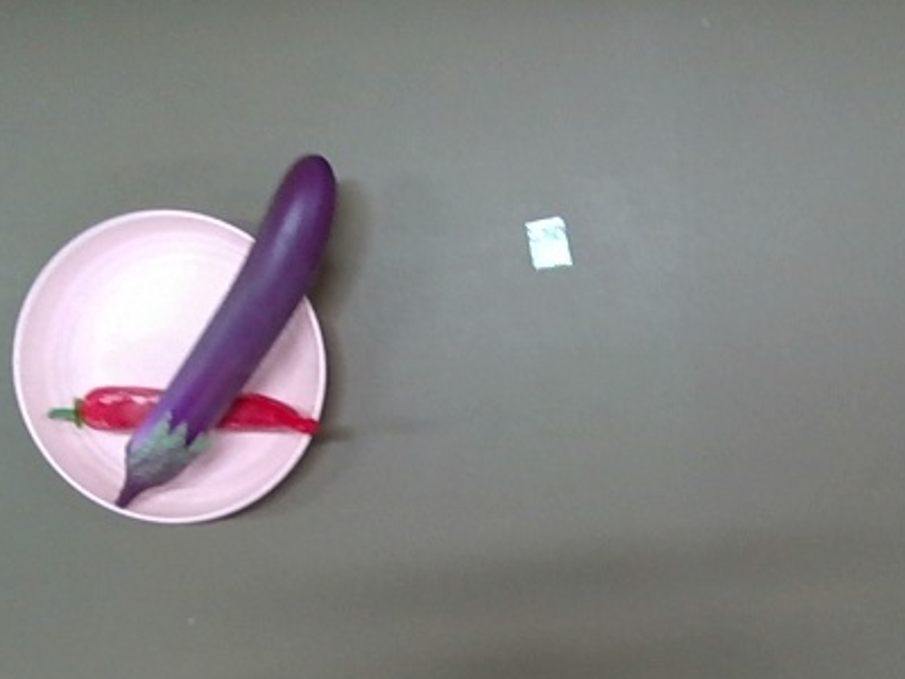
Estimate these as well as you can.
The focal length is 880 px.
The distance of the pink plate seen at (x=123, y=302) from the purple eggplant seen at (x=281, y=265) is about 13.3 cm.
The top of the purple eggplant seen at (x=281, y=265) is 6.6 cm above the table.
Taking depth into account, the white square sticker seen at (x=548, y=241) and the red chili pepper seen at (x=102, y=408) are 29.7 cm apart.
